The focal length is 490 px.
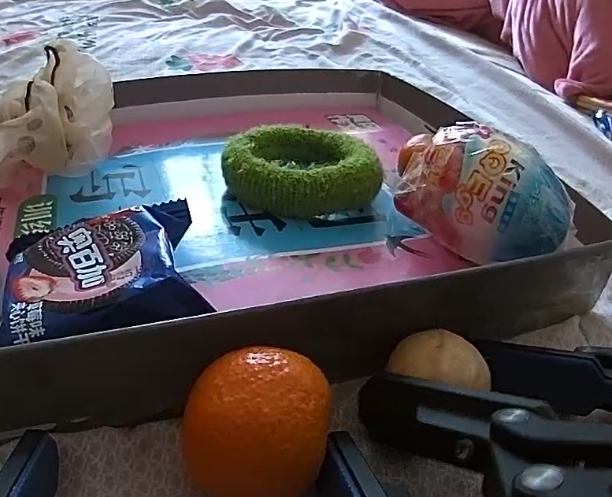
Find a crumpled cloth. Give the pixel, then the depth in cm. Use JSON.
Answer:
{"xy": [42, 120], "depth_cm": 19.2}

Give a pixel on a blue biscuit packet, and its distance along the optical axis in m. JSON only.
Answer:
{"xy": [95, 270], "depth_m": 0.129}

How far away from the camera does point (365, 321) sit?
0.131m

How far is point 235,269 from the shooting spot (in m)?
0.177

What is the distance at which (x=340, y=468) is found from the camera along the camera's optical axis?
97 mm

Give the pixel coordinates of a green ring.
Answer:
(302, 168)

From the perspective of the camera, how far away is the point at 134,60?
1.376 ft

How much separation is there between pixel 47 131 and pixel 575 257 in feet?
0.736

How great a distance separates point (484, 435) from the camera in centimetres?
9.2

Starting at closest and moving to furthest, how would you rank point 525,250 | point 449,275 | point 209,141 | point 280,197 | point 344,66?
point 449,275 → point 525,250 → point 280,197 → point 209,141 → point 344,66

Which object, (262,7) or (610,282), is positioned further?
(262,7)

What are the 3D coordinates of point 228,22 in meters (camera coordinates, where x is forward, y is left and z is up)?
(0.585, 0.087, 0.298)

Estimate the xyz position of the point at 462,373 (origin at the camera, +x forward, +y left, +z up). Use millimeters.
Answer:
(125, -44, -32)

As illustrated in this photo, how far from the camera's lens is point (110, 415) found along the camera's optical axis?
0.114 m

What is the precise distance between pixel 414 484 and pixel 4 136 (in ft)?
0.690

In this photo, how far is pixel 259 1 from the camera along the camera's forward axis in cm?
72.0

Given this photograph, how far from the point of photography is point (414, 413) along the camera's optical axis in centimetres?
11.2

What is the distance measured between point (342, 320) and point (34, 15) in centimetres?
71.2

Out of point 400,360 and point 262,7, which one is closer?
point 400,360

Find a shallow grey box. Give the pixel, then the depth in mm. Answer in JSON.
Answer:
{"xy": [120, 380], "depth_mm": 109}

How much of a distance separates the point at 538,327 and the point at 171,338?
145mm
